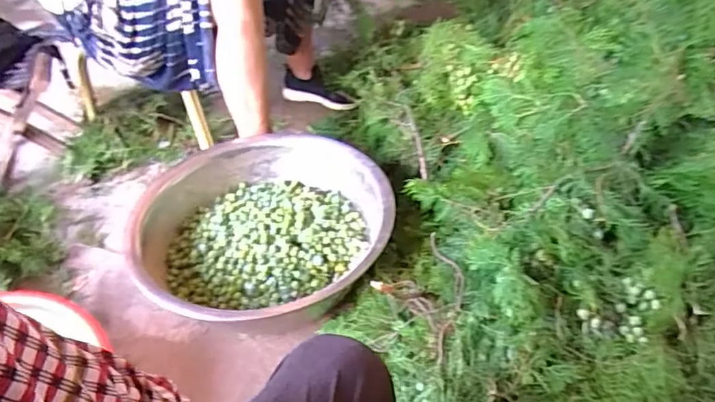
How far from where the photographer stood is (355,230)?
0.982 metres

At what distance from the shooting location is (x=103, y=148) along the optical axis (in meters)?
1.203

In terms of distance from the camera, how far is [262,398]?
1.432ft

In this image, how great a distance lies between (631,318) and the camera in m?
0.749

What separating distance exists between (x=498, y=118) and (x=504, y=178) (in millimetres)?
126

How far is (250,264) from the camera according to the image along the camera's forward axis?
91.4cm

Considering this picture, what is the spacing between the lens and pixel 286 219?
3.160ft

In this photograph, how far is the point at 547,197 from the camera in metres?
0.863

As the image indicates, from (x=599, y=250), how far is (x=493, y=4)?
74.0 cm

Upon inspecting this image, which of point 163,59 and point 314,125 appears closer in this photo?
point 163,59

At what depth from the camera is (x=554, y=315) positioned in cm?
78.0

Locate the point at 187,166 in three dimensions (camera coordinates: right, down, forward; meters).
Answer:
(-0.338, -0.069, 1.030)

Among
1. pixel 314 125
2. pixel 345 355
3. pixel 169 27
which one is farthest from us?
pixel 314 125

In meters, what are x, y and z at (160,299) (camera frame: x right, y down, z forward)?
(-0.294, 0.147, 0.773)

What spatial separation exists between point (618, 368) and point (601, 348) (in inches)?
1.33

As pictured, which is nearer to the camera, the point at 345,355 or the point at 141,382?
the point at 141,382

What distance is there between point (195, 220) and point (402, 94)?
1.699 feet

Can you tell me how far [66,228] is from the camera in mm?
1058

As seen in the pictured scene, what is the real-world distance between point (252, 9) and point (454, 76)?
1.390ft

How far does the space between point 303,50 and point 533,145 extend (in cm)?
64.4

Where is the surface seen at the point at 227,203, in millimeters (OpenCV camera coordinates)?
(-253, 5, 1010)

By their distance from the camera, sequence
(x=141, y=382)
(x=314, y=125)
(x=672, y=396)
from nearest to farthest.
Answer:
(x=141, y=382), (x=672, y=396), (x=314, y=125)

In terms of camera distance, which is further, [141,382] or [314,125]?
[314,125]
